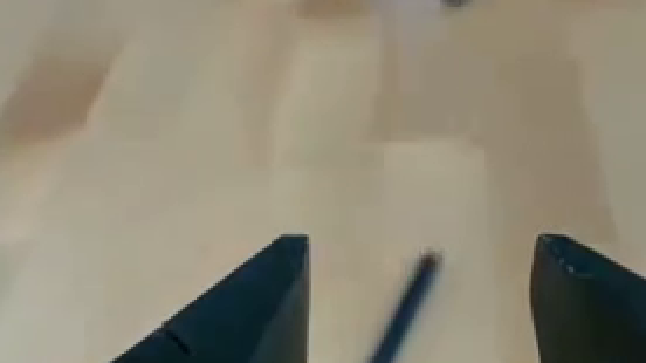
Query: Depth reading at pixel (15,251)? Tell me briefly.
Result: 31.3cm or so.
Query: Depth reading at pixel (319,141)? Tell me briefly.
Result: 34.2cm or so.
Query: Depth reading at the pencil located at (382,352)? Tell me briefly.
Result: 26.3cm or so.
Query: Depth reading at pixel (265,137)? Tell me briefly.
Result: 34.8cm or so.
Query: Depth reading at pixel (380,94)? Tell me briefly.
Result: 36.1cm or so.
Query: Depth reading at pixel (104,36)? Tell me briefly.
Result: 42.1cm or so.
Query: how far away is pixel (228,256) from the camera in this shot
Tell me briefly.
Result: It's 30.0cm away.
